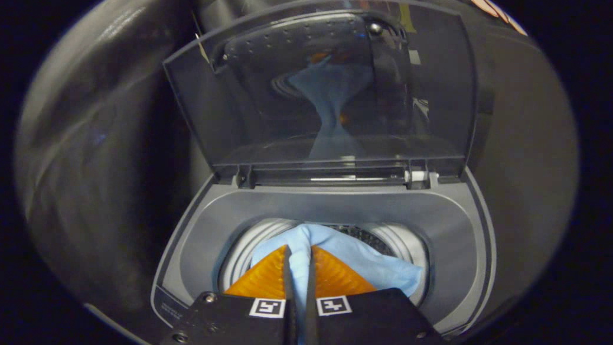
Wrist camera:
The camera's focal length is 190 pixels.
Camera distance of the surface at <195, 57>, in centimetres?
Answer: 16.1 cm
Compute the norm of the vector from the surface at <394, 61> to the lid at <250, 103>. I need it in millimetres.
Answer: 164 mm
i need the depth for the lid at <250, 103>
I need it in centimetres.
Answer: 20.2 cm
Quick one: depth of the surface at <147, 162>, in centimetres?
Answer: 24.1 cm
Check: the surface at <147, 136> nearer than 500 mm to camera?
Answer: yes
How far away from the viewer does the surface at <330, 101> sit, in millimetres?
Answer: 186 mm
